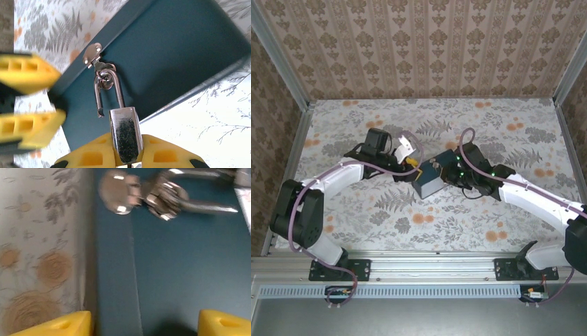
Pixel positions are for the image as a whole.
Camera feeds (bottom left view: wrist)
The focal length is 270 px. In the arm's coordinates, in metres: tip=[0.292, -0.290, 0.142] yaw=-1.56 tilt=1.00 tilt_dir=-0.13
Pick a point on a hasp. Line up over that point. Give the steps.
Hasp: pixel (117, 191)
Where the gripper would land: (146, 322)
Offset right in the image ≈ -0.012 m
Offset up in the image ≈ 0.050 m
Image right, in the arm's axes = (cos(yaw), sin(yaw)) = (cos(-1.56), sin(-1.56)) = (0.011, -1.000)
Image up, in the arm's axes = (-sin(yaw), cos(yaw)) = (1.000, 0.011)
Move = offset right × image right + offset up × image up = -0.012 × (0.011, -1.000) + 0.050 × (1.000, 0.011) = (0.050, 0.013) m
Goal = tip + move = (0.292, -0.290) + (0.050, 0.013) = (0.342, -0.277) m
Distance to move = √(0.050² + 0.013²) = 0.052 m
Lined up before moving (within 0.02 m)? 0.052 ≥ 0.02, so no
